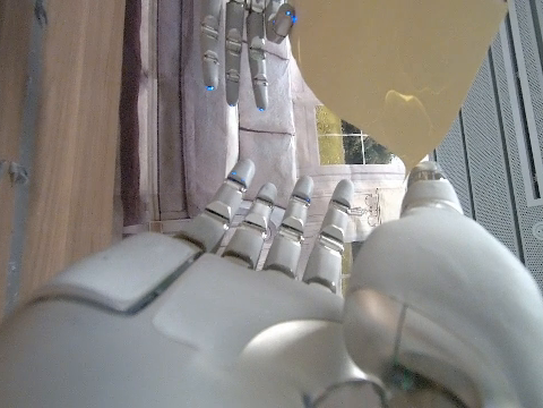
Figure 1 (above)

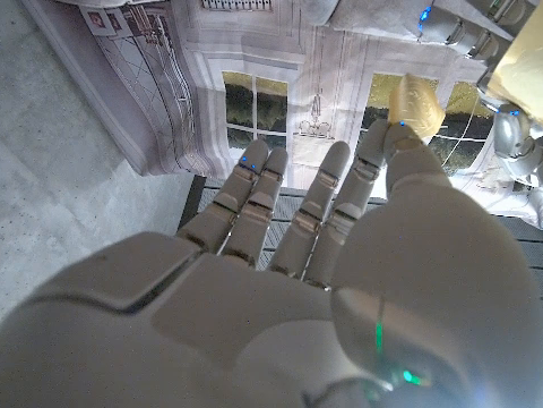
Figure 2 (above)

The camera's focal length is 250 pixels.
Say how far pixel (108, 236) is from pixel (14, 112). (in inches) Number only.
17.2
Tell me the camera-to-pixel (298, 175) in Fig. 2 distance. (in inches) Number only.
31.6
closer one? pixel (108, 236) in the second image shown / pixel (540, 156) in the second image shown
pixel (540, 156) in the second image shown
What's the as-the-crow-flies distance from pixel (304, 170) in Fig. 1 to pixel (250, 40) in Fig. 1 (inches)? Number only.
15.2
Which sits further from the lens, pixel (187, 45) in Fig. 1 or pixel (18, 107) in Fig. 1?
pixel (187, 45) in Fig. 1
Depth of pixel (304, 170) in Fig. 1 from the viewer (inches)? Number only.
25.4
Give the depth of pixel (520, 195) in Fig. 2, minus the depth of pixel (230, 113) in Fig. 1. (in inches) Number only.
3.7
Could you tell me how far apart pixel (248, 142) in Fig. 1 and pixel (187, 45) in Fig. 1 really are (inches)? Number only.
8.8
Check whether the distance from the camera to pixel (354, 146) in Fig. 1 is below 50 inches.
Yes
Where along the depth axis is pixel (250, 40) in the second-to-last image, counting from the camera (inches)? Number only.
11.2
